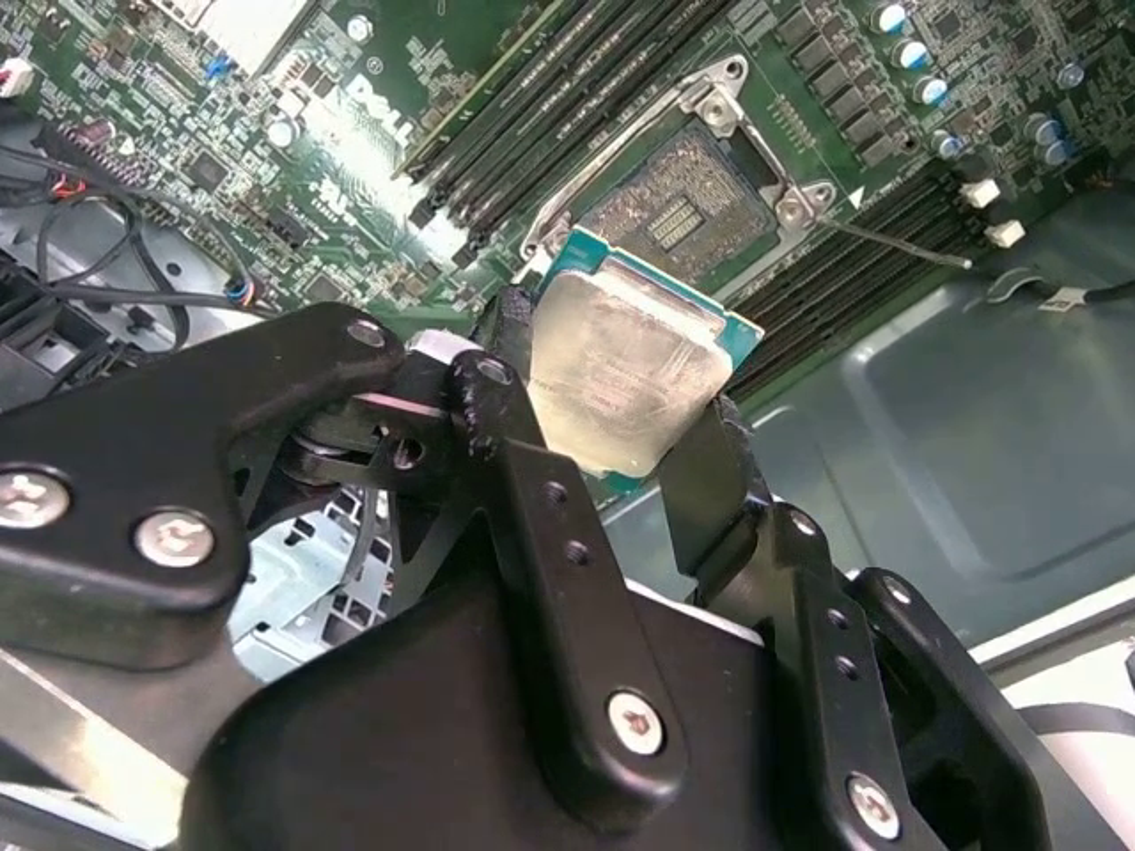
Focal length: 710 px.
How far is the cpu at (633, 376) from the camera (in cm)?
15.3
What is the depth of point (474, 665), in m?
0.07
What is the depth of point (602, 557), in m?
0.08
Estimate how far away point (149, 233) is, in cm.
28.1
